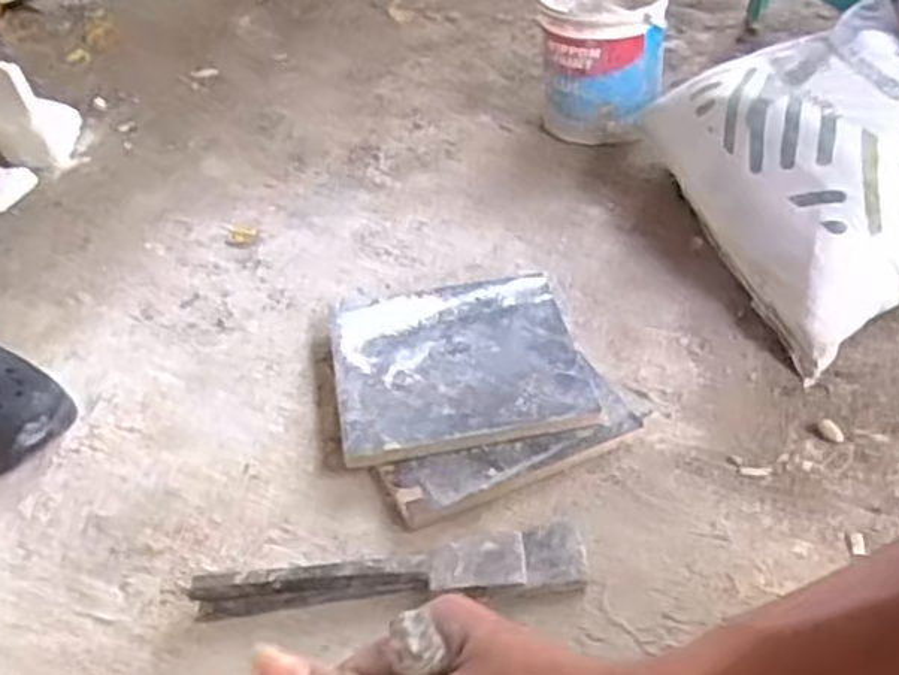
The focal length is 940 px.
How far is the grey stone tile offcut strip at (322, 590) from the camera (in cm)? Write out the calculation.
Opposite edges: (189, 599), (427, 573)
True size: about 20.2 cm
Size in the image = sqrt((427 - 189)^2 + (599 - 573)^2) = 239 px
Distance from the camera = focal length * true size / size in the image = 940 * 20.2 / 239 = 79.4 cm
